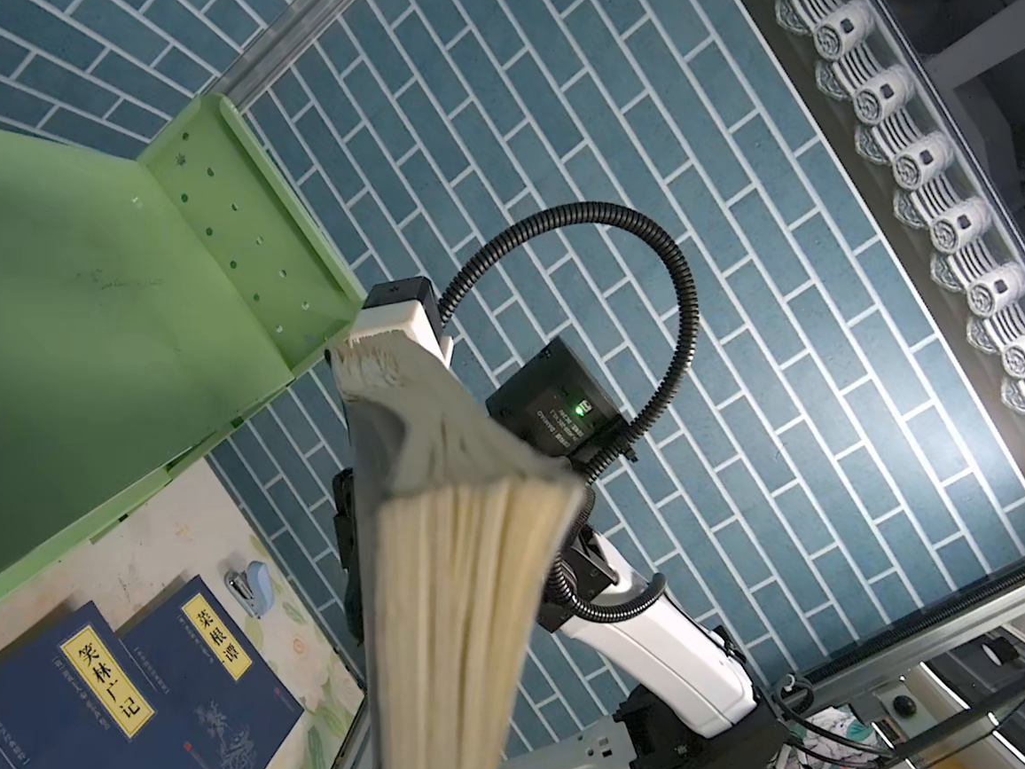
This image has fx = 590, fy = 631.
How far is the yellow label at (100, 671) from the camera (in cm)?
48.0
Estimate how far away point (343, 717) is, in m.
0.766
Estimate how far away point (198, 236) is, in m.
0.479
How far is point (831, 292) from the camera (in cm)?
69.1
